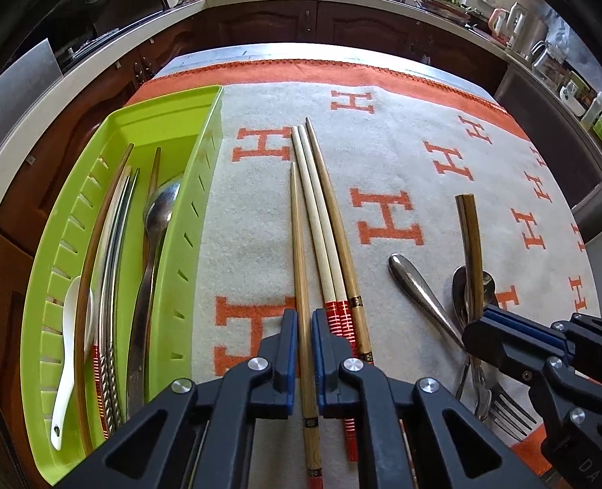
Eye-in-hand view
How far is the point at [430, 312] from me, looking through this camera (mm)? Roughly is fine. 128 mm
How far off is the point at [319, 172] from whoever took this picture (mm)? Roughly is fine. 172 mm
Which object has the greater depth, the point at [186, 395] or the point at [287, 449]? the point at [287, 449]
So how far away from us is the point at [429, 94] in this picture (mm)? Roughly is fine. 263 mm
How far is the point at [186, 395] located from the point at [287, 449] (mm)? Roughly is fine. 74 mm
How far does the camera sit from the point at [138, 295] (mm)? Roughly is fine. 114 mm
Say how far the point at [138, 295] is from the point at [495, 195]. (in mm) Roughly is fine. 302 mm
